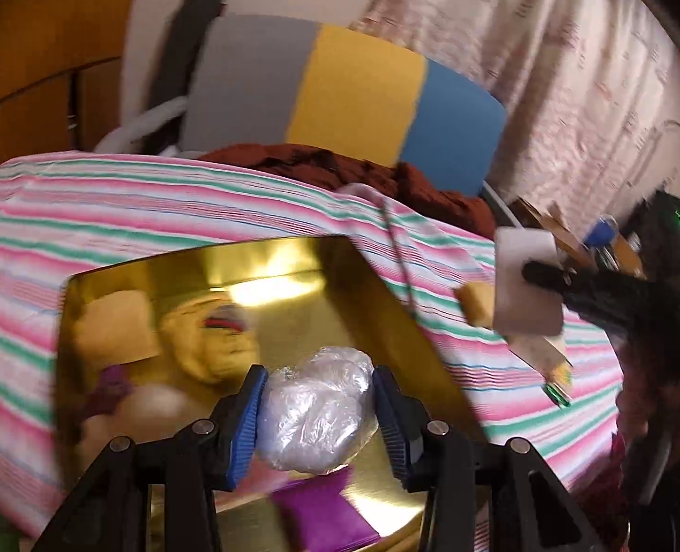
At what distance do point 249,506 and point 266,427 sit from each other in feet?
0.384

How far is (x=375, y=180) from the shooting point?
0.799 metres

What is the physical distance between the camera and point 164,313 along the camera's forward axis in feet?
0.720

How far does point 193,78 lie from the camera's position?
71.2 centimetres

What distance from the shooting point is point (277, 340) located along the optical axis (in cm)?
24.3

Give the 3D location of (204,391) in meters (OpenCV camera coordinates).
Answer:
(-0.101, 0.087, 0.188)

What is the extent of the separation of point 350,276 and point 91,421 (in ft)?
0.859

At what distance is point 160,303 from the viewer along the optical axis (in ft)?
0.735

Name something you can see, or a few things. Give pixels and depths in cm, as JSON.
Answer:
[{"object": "purple pouch", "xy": [325, 516], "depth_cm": 12.5}, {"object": "open gold tin", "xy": [372, 295], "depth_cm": 27.3}, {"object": "white block", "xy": [527, 286], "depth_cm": 19.1}, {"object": "yellow plush toy", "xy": [213, 337], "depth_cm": 17.6}]

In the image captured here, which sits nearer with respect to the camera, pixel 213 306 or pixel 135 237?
pixel 213 306

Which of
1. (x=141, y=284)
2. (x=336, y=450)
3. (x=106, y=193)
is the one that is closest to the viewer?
(x=336, y=450)

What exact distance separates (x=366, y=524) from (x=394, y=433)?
0.113 metres

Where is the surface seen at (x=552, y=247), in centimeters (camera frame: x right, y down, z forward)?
(17.8, -2.7, 19.2)

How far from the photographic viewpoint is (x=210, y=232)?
0.313m

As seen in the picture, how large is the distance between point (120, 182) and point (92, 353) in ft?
1.049

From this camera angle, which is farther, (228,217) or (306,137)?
(306,137)

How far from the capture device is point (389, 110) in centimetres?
83.8

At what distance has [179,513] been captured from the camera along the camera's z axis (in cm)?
3.6
